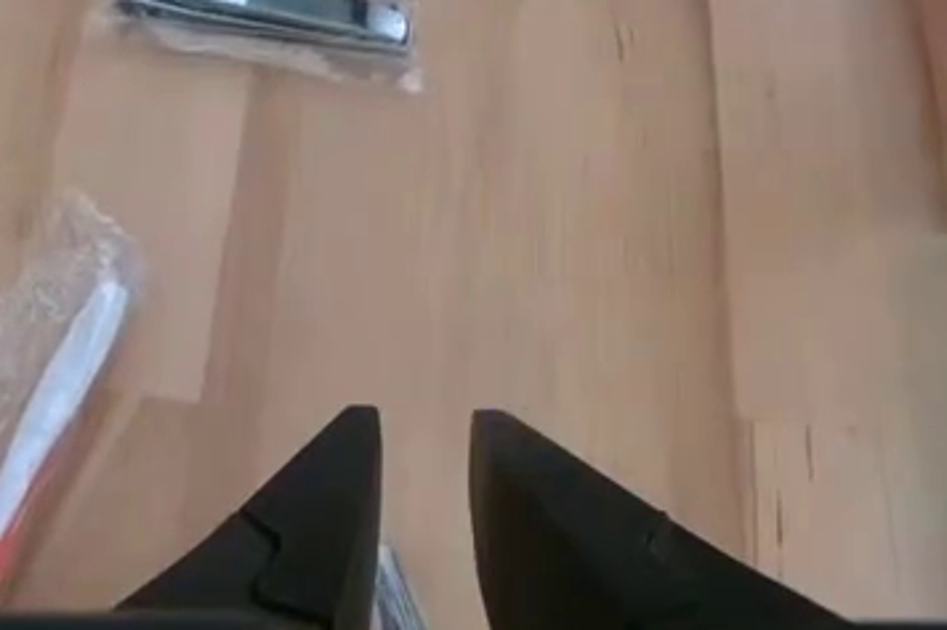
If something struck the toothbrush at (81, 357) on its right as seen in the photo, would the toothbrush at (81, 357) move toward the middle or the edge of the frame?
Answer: the edge
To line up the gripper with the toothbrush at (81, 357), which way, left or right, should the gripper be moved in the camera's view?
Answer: left
